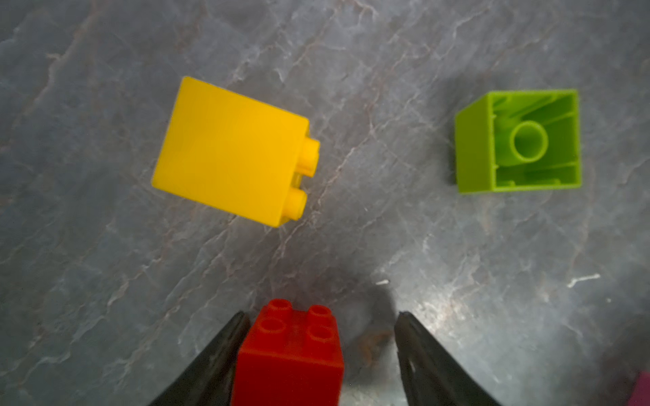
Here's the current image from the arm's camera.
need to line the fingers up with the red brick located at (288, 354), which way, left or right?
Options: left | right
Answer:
left
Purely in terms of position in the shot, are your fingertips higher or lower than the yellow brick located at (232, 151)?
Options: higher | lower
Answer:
lower
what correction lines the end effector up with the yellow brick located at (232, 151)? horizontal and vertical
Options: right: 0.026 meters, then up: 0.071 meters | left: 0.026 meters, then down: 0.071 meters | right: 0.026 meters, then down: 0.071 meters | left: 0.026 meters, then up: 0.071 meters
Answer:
left: 0.026 meters, then up: 0.071 meters
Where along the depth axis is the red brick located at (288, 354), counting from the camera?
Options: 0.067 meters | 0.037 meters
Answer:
0.067 meters
